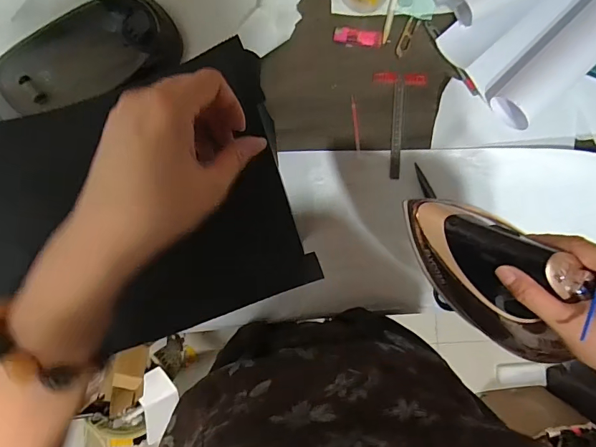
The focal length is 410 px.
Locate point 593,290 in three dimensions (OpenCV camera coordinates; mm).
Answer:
(224, 51, 310)

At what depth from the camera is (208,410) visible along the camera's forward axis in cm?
37.0

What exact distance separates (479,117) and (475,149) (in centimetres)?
4.9

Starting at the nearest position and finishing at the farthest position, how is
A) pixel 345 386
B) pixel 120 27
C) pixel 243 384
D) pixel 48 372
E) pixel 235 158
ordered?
1. pixel 48 372
2. pixel 235 158
3. pixel 345 386
4. pixel 243 384
5. pixel 120 27

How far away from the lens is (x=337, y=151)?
65.0 centimetres

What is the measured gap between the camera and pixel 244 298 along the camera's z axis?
0.33 meters

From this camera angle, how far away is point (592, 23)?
616mm

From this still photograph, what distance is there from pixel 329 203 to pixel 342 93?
179 mm

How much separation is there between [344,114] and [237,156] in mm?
421

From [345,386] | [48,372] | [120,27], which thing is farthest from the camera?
[120,27]

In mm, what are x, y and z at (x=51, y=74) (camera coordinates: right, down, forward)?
(-360, -219, 599)

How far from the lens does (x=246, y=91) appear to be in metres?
0.34

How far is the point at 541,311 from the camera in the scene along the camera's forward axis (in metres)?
0.32

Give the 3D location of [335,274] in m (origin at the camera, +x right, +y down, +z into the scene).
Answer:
(0.059, 0.080, 0.641)

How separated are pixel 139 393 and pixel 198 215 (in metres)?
0.95

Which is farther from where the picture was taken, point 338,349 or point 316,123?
point 316,123

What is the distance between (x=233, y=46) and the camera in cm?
32.1

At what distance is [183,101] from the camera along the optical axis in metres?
0.23

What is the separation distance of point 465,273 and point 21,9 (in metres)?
0.76

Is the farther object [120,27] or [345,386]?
[120,27]

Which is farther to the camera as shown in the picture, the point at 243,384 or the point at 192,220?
the point at 243,384

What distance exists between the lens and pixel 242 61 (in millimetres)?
329

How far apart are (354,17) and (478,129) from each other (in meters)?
0.27
